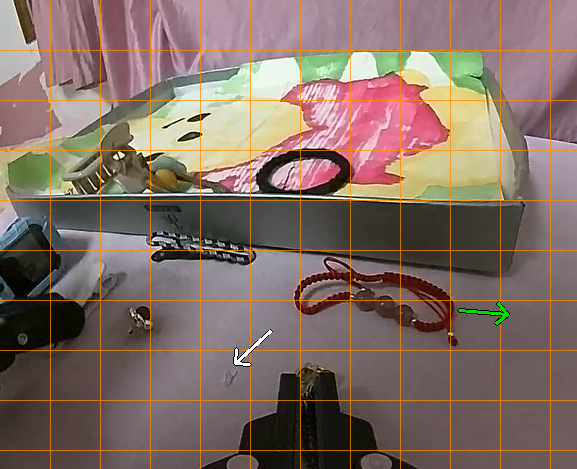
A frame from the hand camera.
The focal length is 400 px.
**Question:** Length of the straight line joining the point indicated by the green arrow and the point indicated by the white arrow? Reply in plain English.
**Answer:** It's about 110 mm.

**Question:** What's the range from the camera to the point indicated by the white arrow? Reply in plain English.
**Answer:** 145 mm, roughly.

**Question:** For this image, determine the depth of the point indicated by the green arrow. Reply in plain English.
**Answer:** 140 mm or so.

